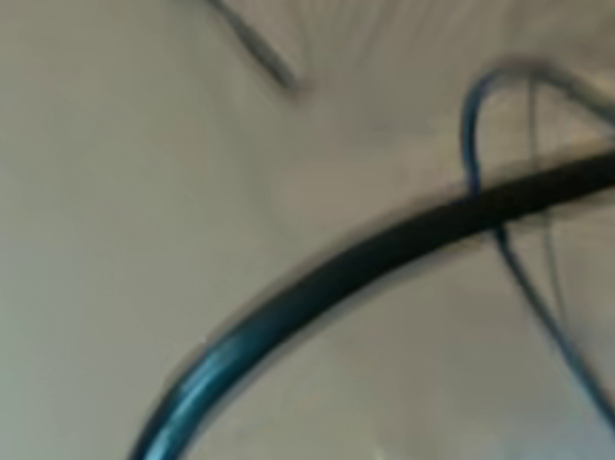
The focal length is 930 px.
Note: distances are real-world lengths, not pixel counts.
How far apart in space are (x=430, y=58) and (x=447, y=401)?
0.27 meters

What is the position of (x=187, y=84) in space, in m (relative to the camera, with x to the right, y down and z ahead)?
(-0.112, -0.140, 0.895)

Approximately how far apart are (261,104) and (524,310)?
15.52 inches

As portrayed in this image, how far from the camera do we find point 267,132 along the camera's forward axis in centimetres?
73.2

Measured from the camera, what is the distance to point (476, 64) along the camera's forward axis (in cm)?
28.2

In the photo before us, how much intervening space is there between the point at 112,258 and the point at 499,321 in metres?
0.58

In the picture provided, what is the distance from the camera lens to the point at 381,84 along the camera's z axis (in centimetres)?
38.4

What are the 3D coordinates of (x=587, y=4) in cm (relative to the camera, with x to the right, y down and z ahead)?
(6.4, -5.2, 20.6)

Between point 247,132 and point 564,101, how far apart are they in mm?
622

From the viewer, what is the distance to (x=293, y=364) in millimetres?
913

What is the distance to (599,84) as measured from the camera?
21.7cm

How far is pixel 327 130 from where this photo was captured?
526 millimetres

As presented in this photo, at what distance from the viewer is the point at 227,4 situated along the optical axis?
655 millimetres

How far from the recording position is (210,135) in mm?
899

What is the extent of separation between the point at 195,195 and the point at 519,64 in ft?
2.18

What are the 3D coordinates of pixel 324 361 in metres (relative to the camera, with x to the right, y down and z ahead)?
(0.019, 0.129, 0.916)

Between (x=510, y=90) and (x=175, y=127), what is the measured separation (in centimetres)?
65.7

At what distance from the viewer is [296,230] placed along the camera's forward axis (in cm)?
81.9
